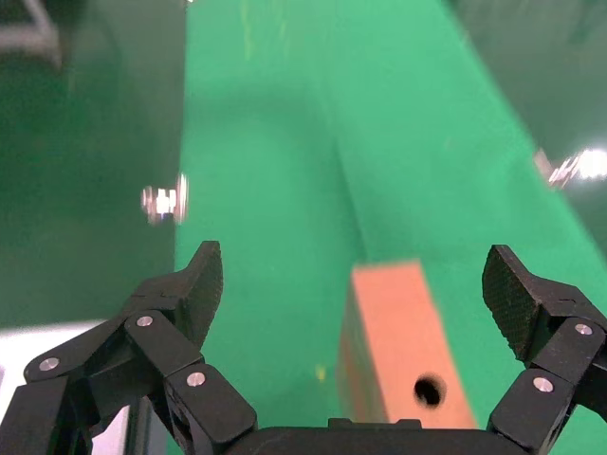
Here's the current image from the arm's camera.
The camera's distance to the spot at pixel 309,162 comes out to 67.2 cm.
In this image, the depth of the spot at pixel 218,69 is roughly 83.1 cm.
The camera is separated from the spot at pixel 577,136 by 65.4 cm.
Between the spot at pixel 290,29 and the spot at pixel 369,88, the lens is nearest to the spot at pixel 369,88.
The range from the camera to the spot at pixel 226,106 is 76.8 cm.
The camera sees the spot at pixel 380,109 at a depth of 72.6 cm.
